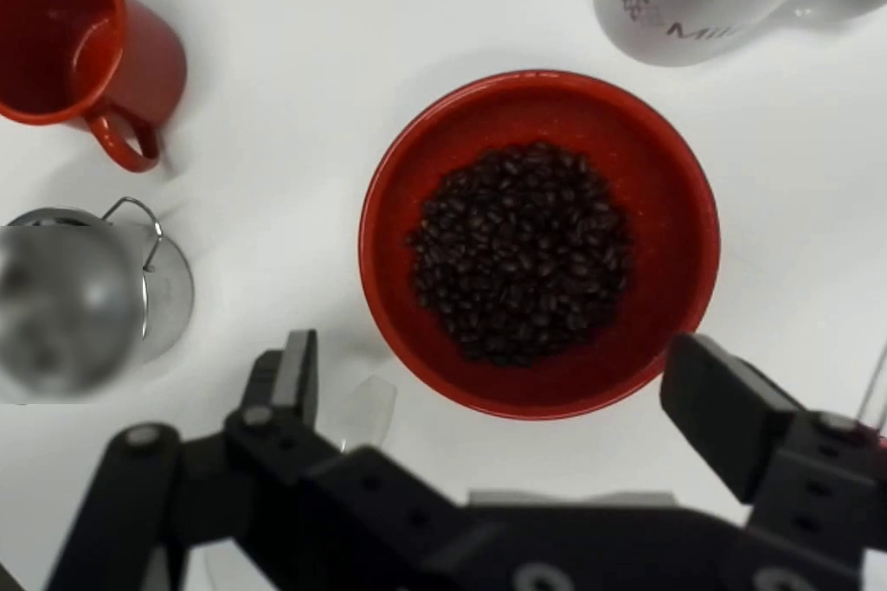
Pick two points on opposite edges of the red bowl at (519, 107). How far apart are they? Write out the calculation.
True size ≈ 16.3 cm
Edges: (426, 382), (647, 106)
Apparent size = sqrt((647 - 426)^2 + (382 - 106)^2) = 354 px
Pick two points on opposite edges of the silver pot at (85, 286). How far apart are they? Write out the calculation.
True size ≈ 9.4 cm
Edges: (38, 210), (121, 372)
Apparent size = sqrt((121 - 38)^2 + (372 - 210)^2) = 182 px
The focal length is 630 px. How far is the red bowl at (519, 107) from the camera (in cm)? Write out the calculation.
Distance from the camera = focal length * true size / apparent size = 630 * 16.3 / 354 = 29.0 cm
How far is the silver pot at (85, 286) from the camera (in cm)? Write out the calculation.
Distance from the camera = focal length * true size / apparent size = 630 * 9.4 / 182 = 32.5 cm
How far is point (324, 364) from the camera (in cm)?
38.0
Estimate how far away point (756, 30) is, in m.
0.329
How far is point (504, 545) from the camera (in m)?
0.078
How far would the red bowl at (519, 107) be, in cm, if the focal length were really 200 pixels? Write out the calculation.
Distance from the camera = focal length * true size / apparent size = 200 * 16.3 / 354 = 9.2 cm
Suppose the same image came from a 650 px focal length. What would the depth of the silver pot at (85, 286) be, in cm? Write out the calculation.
Distance from the camera = focal length * true size / apparent size = 650 * 9.4 / 182 = 33.6 cm
